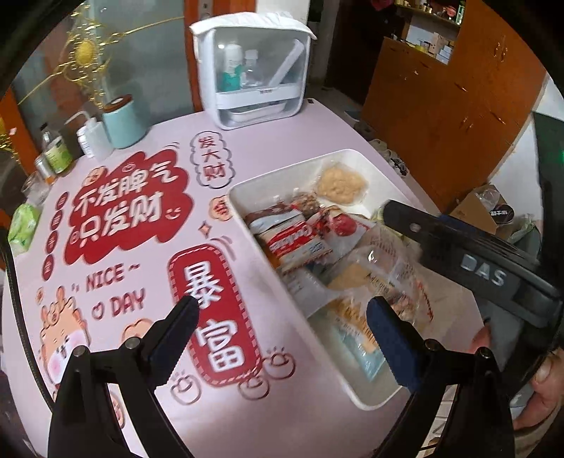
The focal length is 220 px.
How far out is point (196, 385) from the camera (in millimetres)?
219

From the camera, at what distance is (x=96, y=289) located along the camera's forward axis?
262mm

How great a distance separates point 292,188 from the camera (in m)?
0.344

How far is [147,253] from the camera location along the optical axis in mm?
308

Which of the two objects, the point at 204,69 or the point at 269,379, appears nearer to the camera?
the point at 269,379

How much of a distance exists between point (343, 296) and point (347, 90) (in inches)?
124.67

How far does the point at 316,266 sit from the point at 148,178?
389mm

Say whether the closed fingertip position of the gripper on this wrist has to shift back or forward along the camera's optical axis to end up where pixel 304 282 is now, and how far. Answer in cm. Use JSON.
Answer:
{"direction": "forward", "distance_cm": 11.8}

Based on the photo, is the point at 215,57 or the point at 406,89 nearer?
the point at 215,57

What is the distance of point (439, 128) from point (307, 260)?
173.3cm

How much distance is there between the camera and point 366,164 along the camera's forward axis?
338 mm

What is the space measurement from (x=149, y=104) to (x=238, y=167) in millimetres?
423

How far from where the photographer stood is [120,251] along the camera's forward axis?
303 millimetres

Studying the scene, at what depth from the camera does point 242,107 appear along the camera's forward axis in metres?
0.443

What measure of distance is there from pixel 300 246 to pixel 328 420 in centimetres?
24.2

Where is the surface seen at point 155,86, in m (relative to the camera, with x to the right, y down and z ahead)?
(-0.371, -0.453, 0.443)

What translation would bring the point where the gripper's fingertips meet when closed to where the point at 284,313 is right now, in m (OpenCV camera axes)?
(0.006, 0.067, 0.152)

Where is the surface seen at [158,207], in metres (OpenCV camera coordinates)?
(-0.226, -0.058, 0.356)

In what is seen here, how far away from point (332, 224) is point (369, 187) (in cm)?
12.1

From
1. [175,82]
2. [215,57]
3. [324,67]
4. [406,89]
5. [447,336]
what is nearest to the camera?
[447,336]

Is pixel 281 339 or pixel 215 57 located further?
pixel 215 57

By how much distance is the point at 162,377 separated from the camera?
66 millimetres

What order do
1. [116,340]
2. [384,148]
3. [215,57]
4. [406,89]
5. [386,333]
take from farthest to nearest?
[384,148] → [406,89] → [215,57] → [116,340] → [386,333]

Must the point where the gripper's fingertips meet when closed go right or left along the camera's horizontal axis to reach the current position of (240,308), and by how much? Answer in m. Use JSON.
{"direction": "left", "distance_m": 0.054}

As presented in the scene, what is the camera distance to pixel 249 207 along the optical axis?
31.8cm

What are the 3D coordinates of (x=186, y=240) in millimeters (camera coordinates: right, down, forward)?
(-151, 3, 327)

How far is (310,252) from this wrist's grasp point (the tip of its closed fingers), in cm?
13.5
